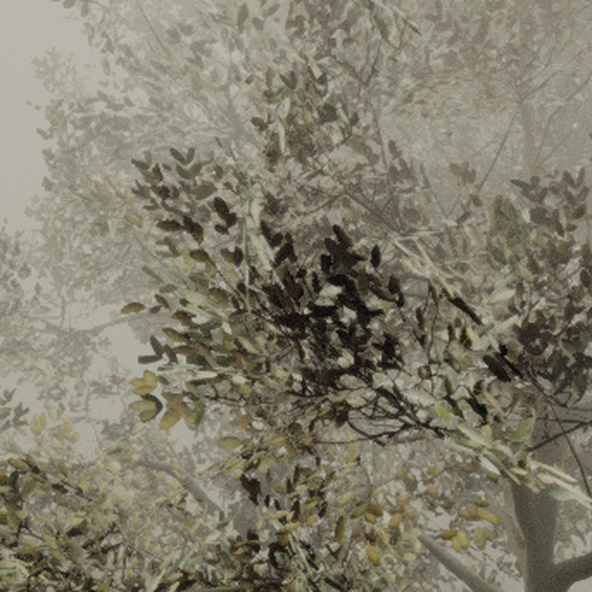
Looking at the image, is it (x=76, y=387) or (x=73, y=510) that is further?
(x=76, y=387)

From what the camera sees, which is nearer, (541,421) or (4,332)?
(541,421)

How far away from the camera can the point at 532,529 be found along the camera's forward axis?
5.97 meters

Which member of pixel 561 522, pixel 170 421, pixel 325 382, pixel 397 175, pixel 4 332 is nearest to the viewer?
pixel 170 421

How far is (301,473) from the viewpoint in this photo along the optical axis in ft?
11.9

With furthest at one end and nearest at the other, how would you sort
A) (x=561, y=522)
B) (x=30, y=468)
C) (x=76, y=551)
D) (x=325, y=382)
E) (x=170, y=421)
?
(x=561, y=522)
(x=30, y=468)
(x=76, y=551)
(x=325, y=382)
(x=170, y=421)

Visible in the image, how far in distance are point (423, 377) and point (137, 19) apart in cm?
1237

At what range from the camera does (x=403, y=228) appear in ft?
18.5

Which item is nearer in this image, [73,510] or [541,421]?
[73,510]

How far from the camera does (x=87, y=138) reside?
28.9ft

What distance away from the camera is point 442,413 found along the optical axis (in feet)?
7.64

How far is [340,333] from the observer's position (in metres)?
2.96

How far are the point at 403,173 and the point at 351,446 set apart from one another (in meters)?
2.71

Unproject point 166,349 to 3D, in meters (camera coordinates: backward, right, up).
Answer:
(-3.93, -0.93, -0.39)

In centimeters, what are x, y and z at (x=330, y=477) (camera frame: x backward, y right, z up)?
(-329, 20, -109)

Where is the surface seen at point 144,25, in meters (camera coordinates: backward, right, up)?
(-12.64, -3.49, 6.16)

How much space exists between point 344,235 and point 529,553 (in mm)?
5320

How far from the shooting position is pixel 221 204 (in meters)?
3.34

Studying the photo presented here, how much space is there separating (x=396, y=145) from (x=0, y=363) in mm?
9062

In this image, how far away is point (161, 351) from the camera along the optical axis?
12.9ft

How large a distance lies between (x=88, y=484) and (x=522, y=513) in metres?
4.51

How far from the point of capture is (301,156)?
4.09m

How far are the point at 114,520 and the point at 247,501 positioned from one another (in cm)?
609
